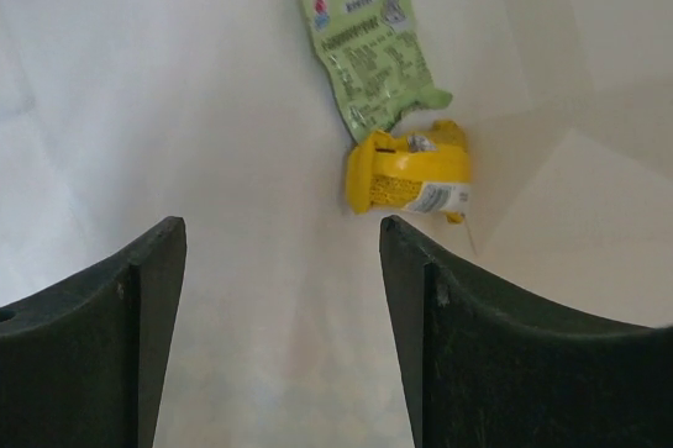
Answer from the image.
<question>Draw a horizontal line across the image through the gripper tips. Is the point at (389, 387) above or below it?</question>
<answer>below</answer>
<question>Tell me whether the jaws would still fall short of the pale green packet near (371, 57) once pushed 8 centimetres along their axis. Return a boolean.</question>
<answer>true</answer>
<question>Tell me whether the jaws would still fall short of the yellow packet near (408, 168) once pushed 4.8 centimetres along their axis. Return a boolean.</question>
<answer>true</answer>
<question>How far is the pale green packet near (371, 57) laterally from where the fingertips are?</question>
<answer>right 0.050 metres</answer>
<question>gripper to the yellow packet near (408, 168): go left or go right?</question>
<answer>right</answer>
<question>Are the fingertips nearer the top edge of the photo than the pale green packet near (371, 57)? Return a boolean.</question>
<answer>false</answer>
